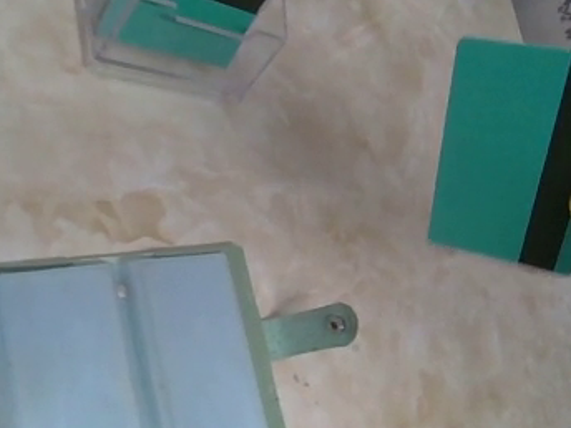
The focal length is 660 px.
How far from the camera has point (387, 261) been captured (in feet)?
1.492

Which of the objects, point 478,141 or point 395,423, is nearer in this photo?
point 478,141

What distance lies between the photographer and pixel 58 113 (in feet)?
0.966

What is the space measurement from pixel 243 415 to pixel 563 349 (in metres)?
0.419

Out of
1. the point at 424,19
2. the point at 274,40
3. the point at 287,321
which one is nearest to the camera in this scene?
the point at 287,321

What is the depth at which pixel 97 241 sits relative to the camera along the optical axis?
0.947 ft

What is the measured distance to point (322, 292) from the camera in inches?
15.46

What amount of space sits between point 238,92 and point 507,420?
1.061 ft

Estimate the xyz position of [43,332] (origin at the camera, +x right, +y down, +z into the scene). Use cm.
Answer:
(-9.4, 4.6, 24.8)

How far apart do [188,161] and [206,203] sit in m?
0.024

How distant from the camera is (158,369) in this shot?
0.283 meters

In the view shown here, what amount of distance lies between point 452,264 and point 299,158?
0.174m

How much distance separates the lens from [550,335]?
611 mm

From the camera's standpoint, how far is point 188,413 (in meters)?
0.287

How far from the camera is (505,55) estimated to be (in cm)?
21.5

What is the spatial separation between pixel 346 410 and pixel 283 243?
0.336 ft

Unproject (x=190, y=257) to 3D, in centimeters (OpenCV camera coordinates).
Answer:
(-4.7, 2.2, 31.7)

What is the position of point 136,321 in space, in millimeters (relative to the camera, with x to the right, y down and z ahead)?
(-65, 47, 282)

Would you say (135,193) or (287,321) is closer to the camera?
(135,193)

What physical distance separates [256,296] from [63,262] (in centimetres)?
11.5

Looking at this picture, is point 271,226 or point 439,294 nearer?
point 271,226

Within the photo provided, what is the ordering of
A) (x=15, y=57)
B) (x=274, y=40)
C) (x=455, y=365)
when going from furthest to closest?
(x=455, y=365)
(x=274, y=40)
(x=15, y=57)

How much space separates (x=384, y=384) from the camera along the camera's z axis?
1.344 feet
